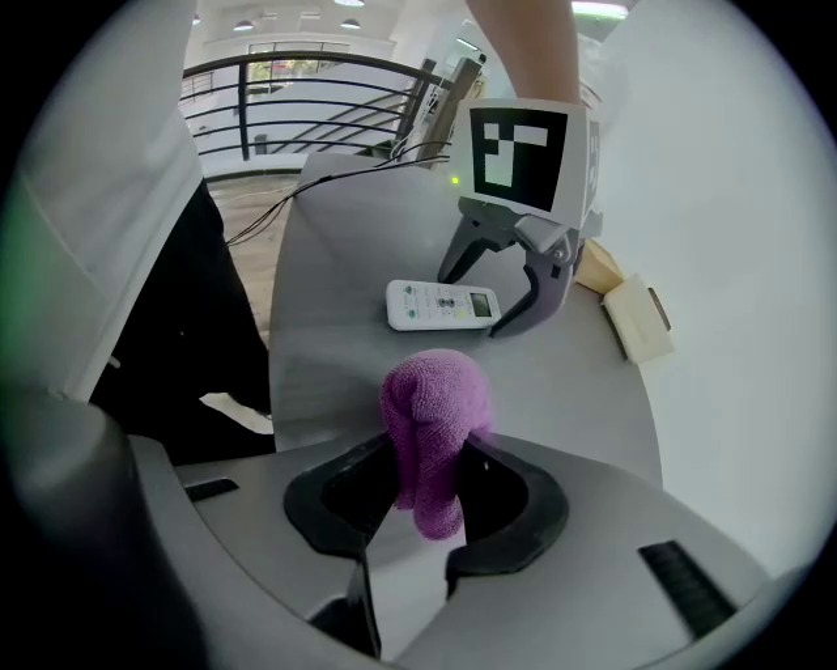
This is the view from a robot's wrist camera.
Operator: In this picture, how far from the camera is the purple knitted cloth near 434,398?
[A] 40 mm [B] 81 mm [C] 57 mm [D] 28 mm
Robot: [B] 81 mm
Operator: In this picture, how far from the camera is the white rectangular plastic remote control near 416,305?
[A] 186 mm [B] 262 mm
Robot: [A] 186 mm
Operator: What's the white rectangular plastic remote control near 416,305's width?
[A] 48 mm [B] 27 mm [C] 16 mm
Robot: [A] 48 mm
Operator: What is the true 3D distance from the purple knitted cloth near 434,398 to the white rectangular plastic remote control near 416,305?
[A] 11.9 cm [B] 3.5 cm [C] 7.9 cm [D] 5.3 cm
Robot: [A] 11.9 cm
